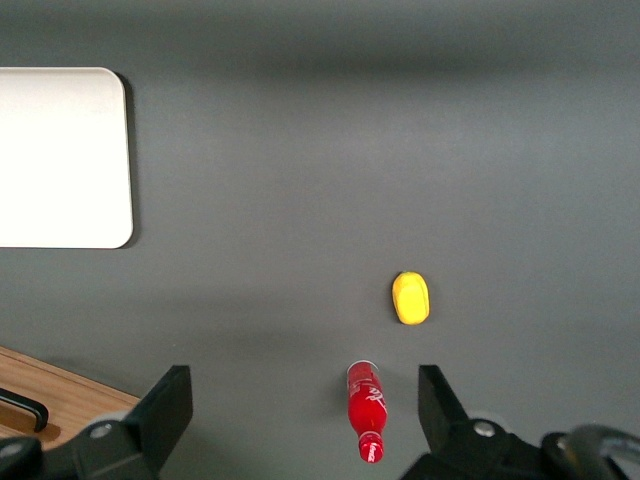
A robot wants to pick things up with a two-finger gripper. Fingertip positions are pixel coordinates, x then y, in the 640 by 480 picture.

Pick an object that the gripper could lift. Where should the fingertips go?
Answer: [[340, 438], [399, 434]]

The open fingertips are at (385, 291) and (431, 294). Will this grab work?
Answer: Yes

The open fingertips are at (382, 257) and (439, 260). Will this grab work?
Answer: No

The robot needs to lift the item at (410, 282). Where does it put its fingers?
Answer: [[384, 296], [431, 293]]

